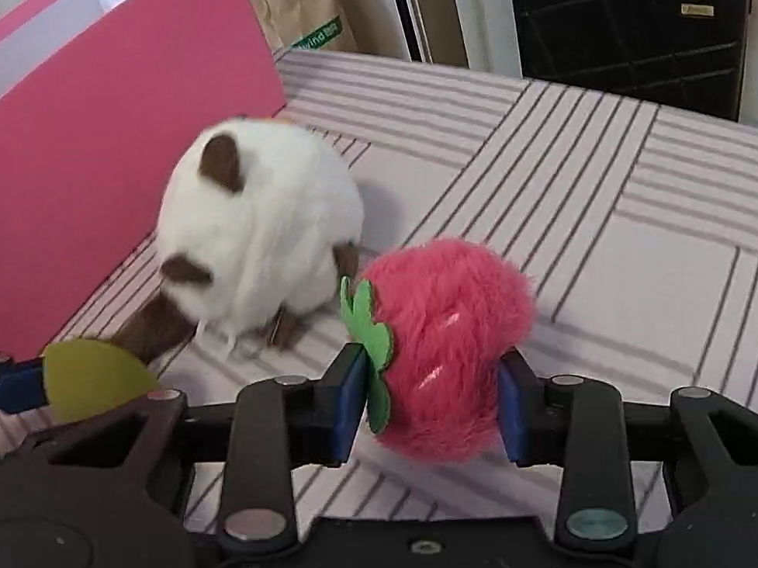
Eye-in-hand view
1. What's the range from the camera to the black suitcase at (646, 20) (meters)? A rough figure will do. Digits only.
0.74
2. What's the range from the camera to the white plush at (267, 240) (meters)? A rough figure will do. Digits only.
0.19
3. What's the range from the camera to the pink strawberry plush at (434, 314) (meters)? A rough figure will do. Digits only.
0.14
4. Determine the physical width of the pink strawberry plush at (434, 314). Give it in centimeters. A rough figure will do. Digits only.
4
